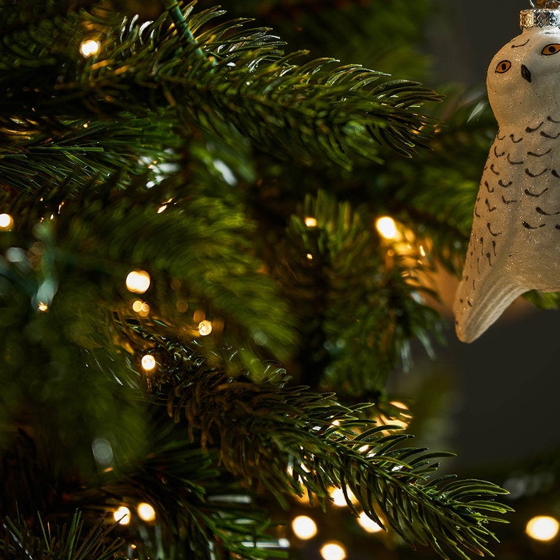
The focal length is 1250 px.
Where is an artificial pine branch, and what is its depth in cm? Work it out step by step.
Pixel: (326, 453)
Opposite edges: (132, 329), (488, 528)
Size in pixels = √((488 - 132)² + (528 - 329)²) = 408 px
Real size ≈ 11.3 cm
Depth = focal length × real size / size in pixels = 1250 × 11.3 / 408 = 34.6 cm
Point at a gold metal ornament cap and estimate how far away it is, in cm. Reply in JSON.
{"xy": [547, 15], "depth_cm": 42.7}
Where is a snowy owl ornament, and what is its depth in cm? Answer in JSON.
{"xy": [549, 163], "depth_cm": 39.8}
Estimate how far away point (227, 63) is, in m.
0.359
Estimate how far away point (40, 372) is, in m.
0.300
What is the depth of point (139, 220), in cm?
34.7
